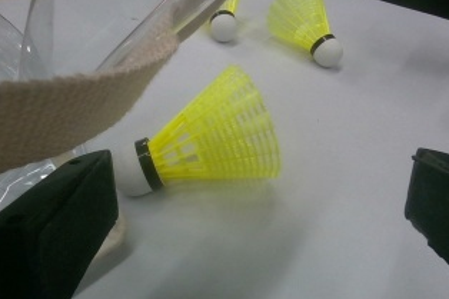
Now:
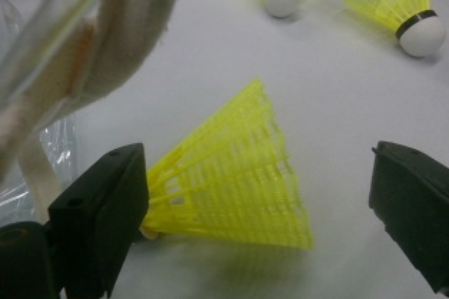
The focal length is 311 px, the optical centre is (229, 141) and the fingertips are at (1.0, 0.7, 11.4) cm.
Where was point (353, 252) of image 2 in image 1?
[307, 185]
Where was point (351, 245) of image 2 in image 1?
[304, 181]
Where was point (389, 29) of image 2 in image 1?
[305, 49]
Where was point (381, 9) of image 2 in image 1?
[298, 34]
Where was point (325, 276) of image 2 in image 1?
[289, 201]
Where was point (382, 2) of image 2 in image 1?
[298, 29]
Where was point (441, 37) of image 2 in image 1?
[340, 52]
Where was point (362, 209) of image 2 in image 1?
[309, 159]
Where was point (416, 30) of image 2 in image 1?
[323, 48]
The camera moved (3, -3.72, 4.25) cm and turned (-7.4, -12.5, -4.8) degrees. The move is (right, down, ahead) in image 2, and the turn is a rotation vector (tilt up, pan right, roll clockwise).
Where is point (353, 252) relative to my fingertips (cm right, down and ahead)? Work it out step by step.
Match in image 1: (307, 185)
Lens distortion: small
Corrected for the turn = (307, 185) rotated by (7.4, 12.5, 4.8) degrees = (380, 156)
Shift in y = 156 - 252 = -96 px
Pixels from centre = 156 - 141 = 15 px
Depth = (focal length × move down - pixels from centre × move ahead) / shift = (311 × (-3.72) - 15 × 4.25) / (-96) = (-1156.92 - 63.75) / (-96) = -1220.67 / (-96) = 12.7 cm
Right of the camera = (x - centre x) × depth / focal length = (353 - 229) × 12.7 / 311 = 5.1 cm
Down from the camera = (y - centre y) × depth / focal length = (252 - 141) × 12.7 / 311 = 4.5 cm
From the fingertips = (right, down, depth) - fingertips = (5.1, 4.5, 12.7) - (1.0, 0.7, 11.4) = (4.1, 3.8, 1.3) cm
If I closed now, would that point be between the fingertips? no
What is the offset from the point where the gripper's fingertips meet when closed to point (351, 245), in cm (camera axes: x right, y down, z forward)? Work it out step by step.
Match in image 1: (304, 181)
Lens distortion: small
Corrected for the turn = (304, 181) rotated by (7.4, 12.5, 4.8) degrees = (378, 152)
Shift in y = 152 - 245 = -93 px
Pixels from centre = 152 - 141 = 11 px
Depth = (focal length × move down - pixels from centre × move ahead) / shift = (311 × (-3.72) - 11 × 4.25) / (-93) = (-1156.92 - 46.75) / (-93) = -1203.67 / (-93) = 12.9 cm
Right of the camera = (x - centre x) × depth / focal length = (351 - 229) × 12.9 / 311 = 5.1 cm
Down from the camera = (y - centre y) × depth / focal length = (245 - 141) × 12.9 / 311 = 4.3 cm
From the fingertips = (right, down, depth) - fingertips = (5.1, 4.3, 12.9) - (1.0, 0.7, 11.4) = (4.1, 3.6, 1.5) cm
If I closed now, would that point be between the fingertips? no
